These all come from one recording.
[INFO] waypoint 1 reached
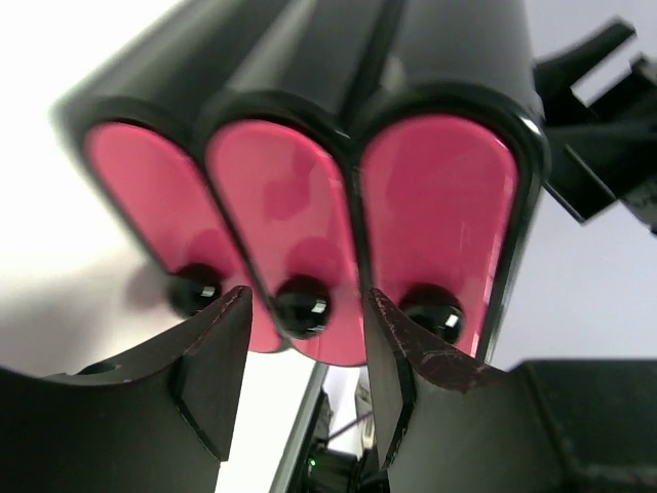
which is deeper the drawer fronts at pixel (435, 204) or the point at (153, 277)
The point at (153, 277).
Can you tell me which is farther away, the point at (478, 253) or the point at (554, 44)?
The point at (554, 44).
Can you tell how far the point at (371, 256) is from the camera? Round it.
Approximately 17 centimetres.
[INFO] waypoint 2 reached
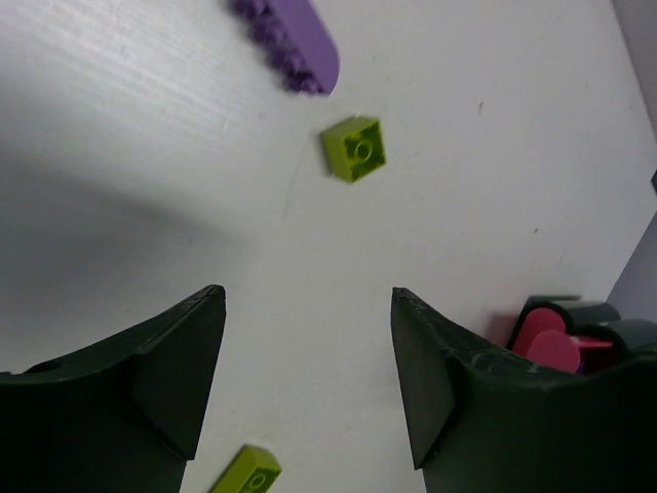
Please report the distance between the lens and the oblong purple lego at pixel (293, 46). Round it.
Approximately 20 centimetres.
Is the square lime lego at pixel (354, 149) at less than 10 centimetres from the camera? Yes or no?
No.
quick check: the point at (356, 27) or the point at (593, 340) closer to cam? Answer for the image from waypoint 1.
The point at (356, 27).
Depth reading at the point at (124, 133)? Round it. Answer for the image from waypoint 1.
Approximately 15 centimetres.
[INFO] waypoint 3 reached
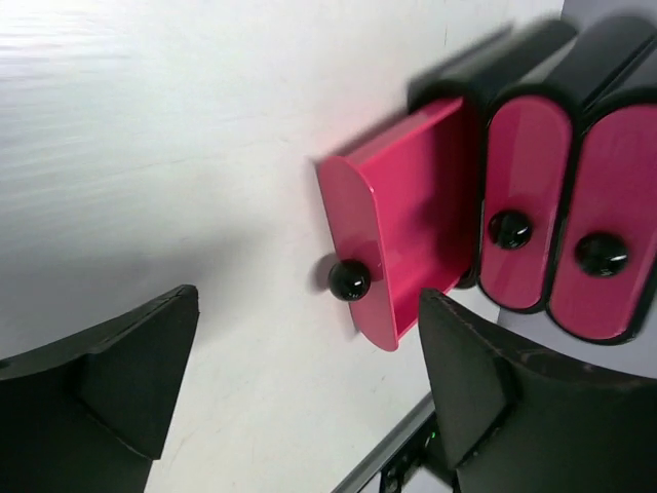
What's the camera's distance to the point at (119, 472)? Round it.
Approximately 9 centimetres.
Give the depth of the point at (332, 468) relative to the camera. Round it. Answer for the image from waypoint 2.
Approximately 41 centimetres.
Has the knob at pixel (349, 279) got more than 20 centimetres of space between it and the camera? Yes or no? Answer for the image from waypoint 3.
Yes.
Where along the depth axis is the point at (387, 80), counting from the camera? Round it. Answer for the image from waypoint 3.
Approximately 29 centimetres.
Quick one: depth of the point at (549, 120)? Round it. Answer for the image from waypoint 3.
Approximately 25 centimetres.
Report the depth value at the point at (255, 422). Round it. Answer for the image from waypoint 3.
Approximately 30 centimetres.
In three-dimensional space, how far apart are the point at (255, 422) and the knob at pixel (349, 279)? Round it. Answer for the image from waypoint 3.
Approximately 13 centimetres.
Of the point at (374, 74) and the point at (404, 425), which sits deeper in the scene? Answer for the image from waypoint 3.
The point at (404, 425).
